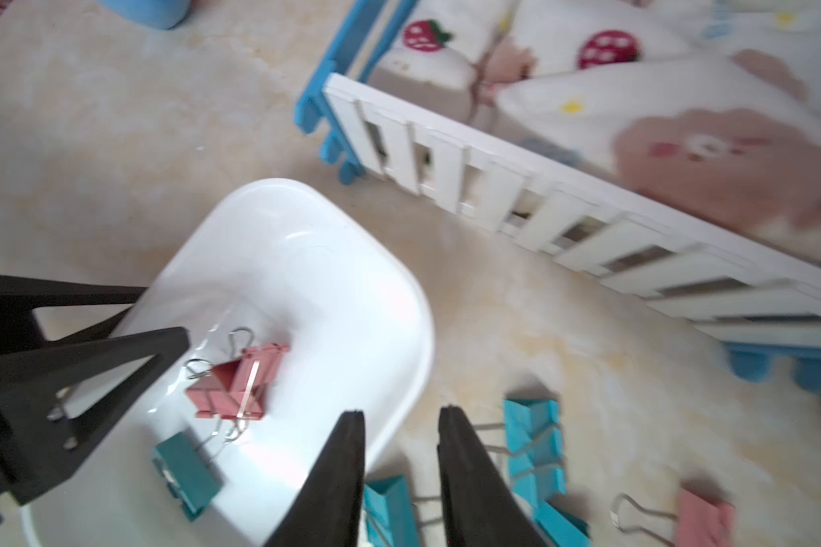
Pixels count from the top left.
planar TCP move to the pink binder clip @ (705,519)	17.3 centimeters to the right, 12.4 centimeters down
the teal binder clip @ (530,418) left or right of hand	right
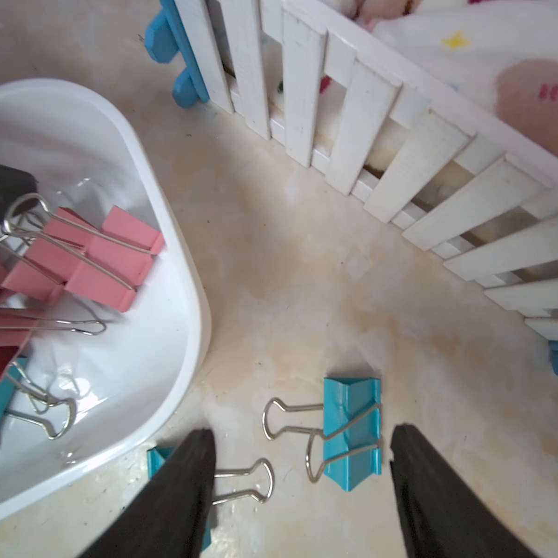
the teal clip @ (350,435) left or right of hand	right
